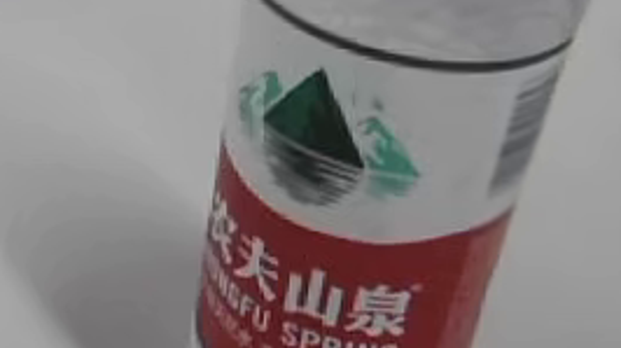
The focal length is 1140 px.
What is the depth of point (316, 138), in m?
0.205
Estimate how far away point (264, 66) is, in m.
0.209
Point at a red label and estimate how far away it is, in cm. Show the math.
Position in the image: (349, 335)
Edges: (205, 275), (471, 334)
Size in the image = sqrt((471 - 205)^2 + (334 - 275)^2) = 272 px
Real size ≈ 5.6 cm
Distance = focal length * real size / size in the image = 1140 * 5.6 / 272 = 23.5 cm
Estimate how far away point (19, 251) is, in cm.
33.3
